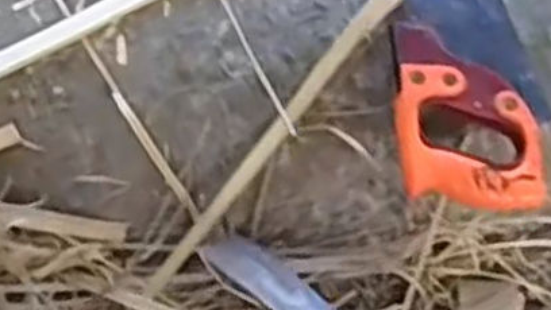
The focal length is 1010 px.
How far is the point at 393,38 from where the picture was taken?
849mm

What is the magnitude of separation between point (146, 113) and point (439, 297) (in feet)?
0.979

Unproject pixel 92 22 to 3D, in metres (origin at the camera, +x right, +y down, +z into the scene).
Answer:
(-0.157, -0.114, 0.852)

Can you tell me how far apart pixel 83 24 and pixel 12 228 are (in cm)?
18.5

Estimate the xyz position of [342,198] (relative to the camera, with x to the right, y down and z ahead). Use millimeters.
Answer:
(58, 38, 892)

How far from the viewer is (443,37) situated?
33.18 inches

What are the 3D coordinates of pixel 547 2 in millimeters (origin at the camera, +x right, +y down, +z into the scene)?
(240, -135, 890)

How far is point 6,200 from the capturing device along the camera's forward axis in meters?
0.862

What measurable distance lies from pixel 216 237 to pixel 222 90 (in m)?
0.127

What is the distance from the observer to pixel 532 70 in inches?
34.05

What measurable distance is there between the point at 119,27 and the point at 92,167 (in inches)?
4.87

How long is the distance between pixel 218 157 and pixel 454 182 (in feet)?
0.650

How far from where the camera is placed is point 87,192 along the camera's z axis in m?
0.873

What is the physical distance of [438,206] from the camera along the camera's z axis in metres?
0.883

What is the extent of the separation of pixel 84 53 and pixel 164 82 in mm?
73

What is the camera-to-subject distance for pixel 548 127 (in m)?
0.876

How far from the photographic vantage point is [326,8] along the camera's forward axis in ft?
2.835

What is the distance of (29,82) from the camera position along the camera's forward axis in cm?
85.0
